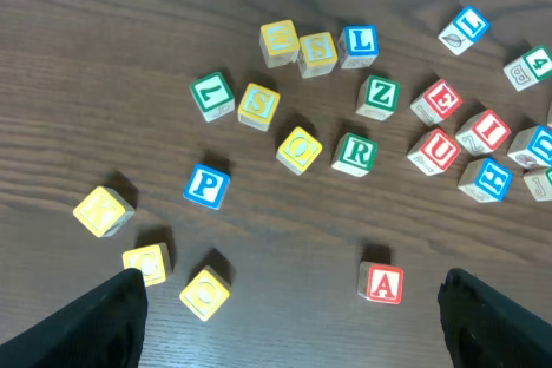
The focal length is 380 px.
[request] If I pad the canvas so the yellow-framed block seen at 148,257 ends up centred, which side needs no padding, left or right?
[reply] Right.
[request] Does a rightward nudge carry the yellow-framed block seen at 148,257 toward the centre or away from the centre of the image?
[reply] Toward the centre.
